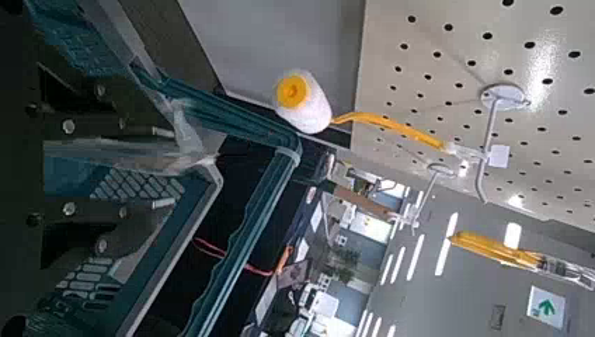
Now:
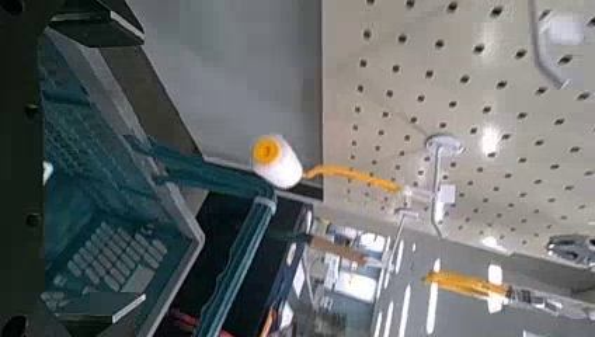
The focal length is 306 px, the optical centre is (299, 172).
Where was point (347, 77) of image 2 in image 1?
[397, 5]
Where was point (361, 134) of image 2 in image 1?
[403, 77]
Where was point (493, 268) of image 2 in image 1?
[512, 227]
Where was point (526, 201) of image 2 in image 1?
[589, 169]
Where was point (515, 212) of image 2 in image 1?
[570, 180]
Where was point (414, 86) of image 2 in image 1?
[483, 18]
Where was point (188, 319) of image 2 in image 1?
[210, 245]
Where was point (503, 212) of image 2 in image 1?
[554, 178]
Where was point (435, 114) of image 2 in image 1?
[502, 57]
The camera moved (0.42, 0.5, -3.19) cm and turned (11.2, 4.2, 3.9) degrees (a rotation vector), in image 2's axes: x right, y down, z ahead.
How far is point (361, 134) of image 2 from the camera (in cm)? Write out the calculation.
In image 1: (403, 77)
Lens distortion: small
Corrected for the turn = (403, 77) rotated by (-11.2, -4.2, -3.9) degrees = (371, 135)
Parallax in x = 371 - 361 = 10 px
Pixels from centre = 371 - 299 = 72 px
Depth = (focal length × move right - pixels from centre × move ahead) / parallax = (306 × 0.42 - 72 × (-3.19)) / 10 = (128.52 - (-229.68)) / 10 = 358.2 / 10 = 35.8 cm
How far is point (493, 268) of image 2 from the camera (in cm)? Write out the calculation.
In image 1: (512, 227)
Lens distortion: small
Corrected for the turn = (512, 227) rotated by (-11.2, -4.2, -3.9) degrees = (495, 273)
Parallax in y = 273 - 268 = 5 px, too small to triangulate
Depth ≈ 341.8 cm
